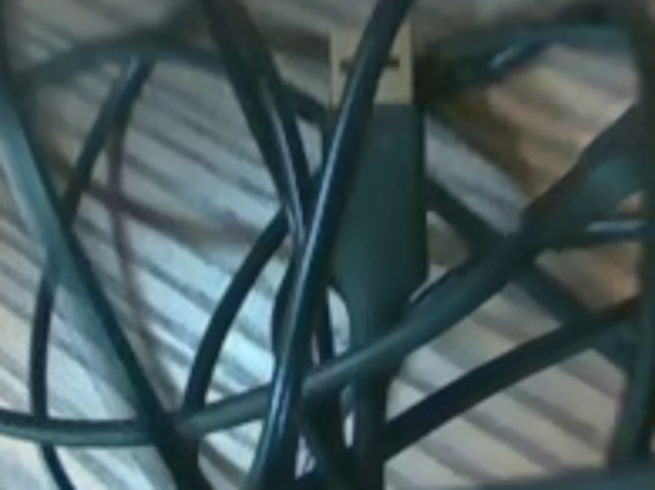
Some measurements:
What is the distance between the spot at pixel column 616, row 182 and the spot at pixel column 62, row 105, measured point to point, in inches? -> Roughly 4.3 in.
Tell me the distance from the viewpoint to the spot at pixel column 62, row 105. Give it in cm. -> Roughly 20.7 cm.
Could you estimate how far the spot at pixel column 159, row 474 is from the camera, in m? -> Roughly 0.216 m.
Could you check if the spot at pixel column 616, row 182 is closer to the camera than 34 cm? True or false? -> True.
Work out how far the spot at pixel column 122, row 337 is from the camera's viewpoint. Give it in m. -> Roughly 0.212 m.
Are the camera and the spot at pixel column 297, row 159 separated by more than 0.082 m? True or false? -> True.
